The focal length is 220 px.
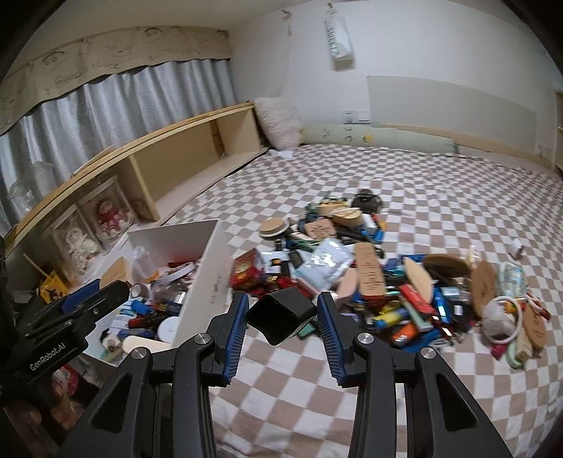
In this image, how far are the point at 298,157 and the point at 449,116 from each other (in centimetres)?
91.2

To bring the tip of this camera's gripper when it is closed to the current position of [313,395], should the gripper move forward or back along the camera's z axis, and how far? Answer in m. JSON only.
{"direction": "forward", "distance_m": 0.103}

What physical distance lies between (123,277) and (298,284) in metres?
0.27

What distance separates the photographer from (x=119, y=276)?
0.15 metres

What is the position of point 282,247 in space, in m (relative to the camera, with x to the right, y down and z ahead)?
(-0.003, 0.010, 0.507)

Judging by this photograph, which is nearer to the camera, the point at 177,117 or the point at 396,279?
the point at 396,279

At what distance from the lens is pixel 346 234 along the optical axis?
475 mm

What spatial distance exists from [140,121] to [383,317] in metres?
1.15

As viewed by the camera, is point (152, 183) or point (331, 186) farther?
point (152, 183)

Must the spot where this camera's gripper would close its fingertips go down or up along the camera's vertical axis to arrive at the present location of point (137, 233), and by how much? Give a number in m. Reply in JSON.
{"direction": "up", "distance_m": 0.060}

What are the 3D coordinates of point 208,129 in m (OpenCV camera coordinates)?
(-0.419, -0.633, 1.052)

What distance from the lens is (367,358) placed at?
2.59 inches

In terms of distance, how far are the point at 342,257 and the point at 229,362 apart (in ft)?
1.11

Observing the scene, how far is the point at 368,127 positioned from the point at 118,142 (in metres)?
1.26

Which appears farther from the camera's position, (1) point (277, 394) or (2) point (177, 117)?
(2) point (177, 117)

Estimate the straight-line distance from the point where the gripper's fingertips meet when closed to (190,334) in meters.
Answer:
0.19

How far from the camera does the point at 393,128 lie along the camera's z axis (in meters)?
0.95

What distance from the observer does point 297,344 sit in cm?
30.7

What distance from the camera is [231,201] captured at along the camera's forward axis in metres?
0.72

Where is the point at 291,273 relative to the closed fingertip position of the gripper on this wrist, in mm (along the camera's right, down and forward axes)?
(14, 20, 279)

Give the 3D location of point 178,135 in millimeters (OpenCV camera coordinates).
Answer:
(-517, -531, 897)

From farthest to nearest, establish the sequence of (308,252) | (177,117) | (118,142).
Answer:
(177,117)
(118,142)
(308,252)

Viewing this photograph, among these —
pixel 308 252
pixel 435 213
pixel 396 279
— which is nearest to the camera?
pixel 396 279

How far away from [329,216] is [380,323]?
328mm

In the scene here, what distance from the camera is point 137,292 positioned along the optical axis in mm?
387

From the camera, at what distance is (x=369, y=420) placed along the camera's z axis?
0.129 feet

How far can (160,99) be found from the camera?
78.2 centimetres
